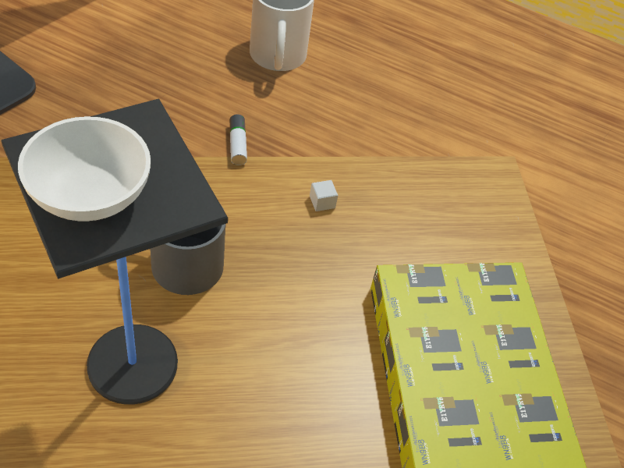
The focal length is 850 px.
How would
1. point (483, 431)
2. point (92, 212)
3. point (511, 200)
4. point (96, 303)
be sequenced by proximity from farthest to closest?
1. point (511, 200)
2. point (96, 303)
3. point (483, 431)
4. point (92, 212)

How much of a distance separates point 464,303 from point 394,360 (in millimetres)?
100

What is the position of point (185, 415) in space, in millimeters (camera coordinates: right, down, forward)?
(-115, 165, 769)

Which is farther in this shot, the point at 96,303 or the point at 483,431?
the point at 96,303

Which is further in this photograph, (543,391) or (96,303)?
(96,303)

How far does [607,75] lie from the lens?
45.04 inches

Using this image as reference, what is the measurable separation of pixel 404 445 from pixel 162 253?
0.938 feet

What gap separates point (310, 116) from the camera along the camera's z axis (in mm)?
1031

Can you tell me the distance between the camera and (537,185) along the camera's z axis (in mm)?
1001

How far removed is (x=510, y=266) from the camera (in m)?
0.86

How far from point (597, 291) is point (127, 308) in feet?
1.65

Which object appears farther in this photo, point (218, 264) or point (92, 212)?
point (218, 264)

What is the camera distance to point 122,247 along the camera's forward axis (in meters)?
0.55

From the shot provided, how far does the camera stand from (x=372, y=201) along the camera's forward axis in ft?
3.13

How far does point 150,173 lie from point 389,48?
610 mm

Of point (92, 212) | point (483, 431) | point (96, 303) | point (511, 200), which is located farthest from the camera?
point (511, 200)

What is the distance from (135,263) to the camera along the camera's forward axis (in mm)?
866

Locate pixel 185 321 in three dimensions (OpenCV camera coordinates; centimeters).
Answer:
(-12.4, 8.6, 83.0)

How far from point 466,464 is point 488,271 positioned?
21.2cm

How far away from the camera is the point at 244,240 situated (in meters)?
0.90

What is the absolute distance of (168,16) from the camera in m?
1.12

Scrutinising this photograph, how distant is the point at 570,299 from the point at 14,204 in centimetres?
59.8

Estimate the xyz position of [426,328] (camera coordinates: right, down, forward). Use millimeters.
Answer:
(109, 90, 806)
